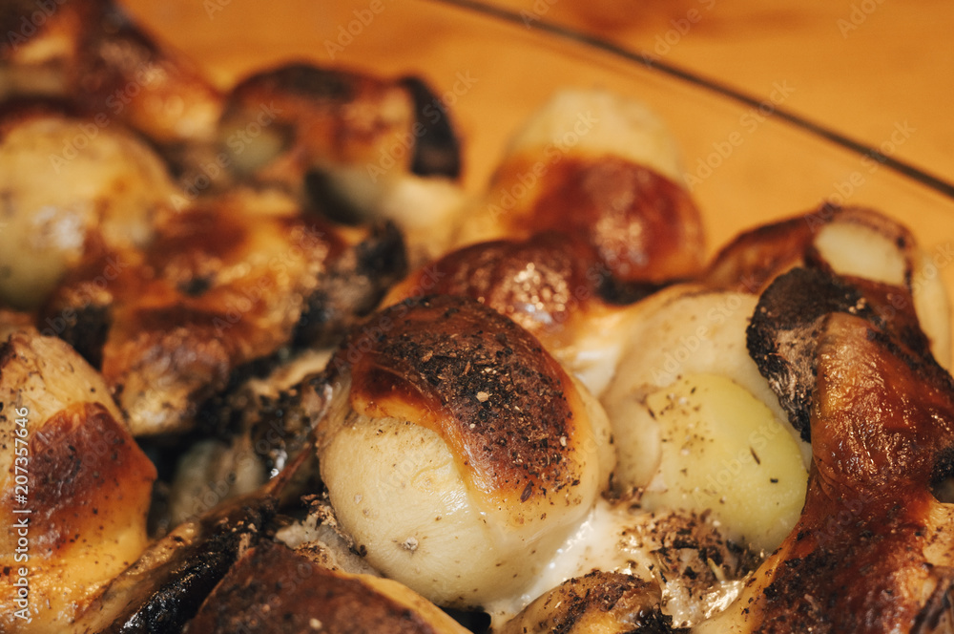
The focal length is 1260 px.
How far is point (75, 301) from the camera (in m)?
0.25
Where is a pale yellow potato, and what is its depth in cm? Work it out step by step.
Location: (448, 512)
Opposite edges: (328, 489), (574, 529)
Apparent size = √((574 - 328)² + (529 - 489)²) = 249 px
Actual size ≈ 3.8 cm
Distance = focal length · actual size / apparent size = 1260 · 3.8 / 249 = 19.2 cm
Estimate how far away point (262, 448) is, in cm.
22.3
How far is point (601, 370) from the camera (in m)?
0.23
